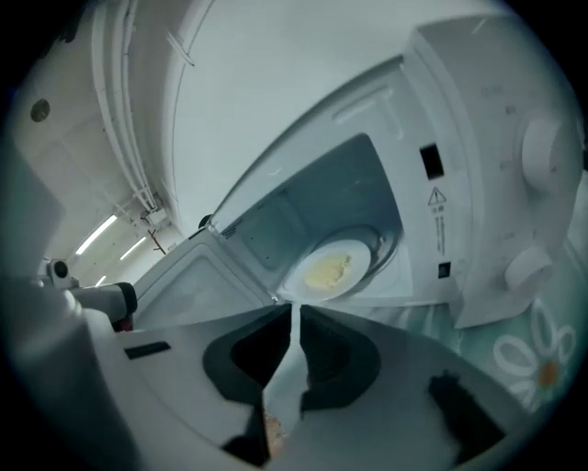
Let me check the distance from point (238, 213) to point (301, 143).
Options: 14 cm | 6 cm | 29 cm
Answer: 14 cm
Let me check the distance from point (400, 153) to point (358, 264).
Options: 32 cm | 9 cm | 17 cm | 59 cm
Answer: 17 cm
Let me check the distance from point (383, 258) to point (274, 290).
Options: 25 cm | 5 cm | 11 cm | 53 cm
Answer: 25 cm
